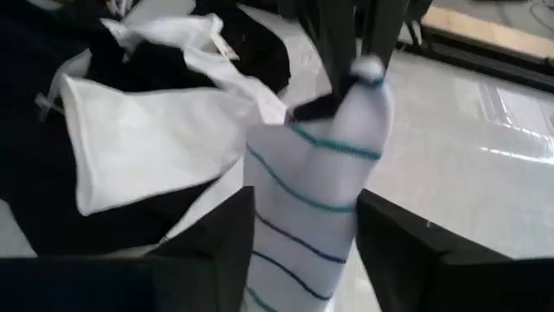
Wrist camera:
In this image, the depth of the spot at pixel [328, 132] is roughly 3.5 in.
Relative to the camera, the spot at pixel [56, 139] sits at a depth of 6.9 in.
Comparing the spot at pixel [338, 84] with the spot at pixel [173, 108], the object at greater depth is the spot at pixel [173, 108].
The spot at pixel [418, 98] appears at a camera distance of 15.9 in.
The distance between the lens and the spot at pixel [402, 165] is 13.1 in.
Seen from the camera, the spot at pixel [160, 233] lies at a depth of 8.8 in.
